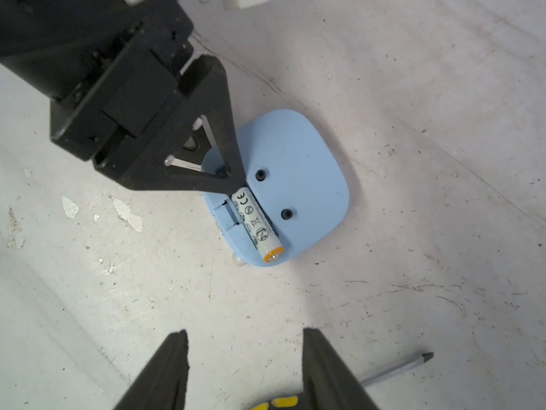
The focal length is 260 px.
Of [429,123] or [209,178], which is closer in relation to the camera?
[209,178]

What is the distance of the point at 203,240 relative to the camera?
20.4cm

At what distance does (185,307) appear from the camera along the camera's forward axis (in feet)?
0.650

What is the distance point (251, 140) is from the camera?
0.175 meters

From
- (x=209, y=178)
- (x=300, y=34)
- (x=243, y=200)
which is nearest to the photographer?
(x=209, y=178)

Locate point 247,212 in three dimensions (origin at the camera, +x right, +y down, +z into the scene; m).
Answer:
(-0.018, 0.005, 0.169)

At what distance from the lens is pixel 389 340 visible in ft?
0.712

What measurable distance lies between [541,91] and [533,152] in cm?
5.1

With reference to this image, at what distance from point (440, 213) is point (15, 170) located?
351 millimetres

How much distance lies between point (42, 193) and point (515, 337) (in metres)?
0.391

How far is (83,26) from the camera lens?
0.085 metres

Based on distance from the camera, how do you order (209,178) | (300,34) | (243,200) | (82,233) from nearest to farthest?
(209,178) < (243,200) < (82,233) < (300,34)

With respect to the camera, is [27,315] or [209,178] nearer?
[209,178]

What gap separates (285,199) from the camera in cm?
17.5

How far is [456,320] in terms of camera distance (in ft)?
0.739

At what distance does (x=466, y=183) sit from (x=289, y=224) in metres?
0.163

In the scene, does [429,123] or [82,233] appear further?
[429,123]

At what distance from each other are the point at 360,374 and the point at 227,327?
0.353ft

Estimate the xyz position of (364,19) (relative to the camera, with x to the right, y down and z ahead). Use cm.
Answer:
(7.9, -15.3, 23.6)

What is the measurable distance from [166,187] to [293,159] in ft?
0.288

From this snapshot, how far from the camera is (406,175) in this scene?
0.752ft

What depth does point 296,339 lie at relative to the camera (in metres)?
0.208

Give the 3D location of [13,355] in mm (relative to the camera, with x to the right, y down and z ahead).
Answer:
(-199, 108, 178)
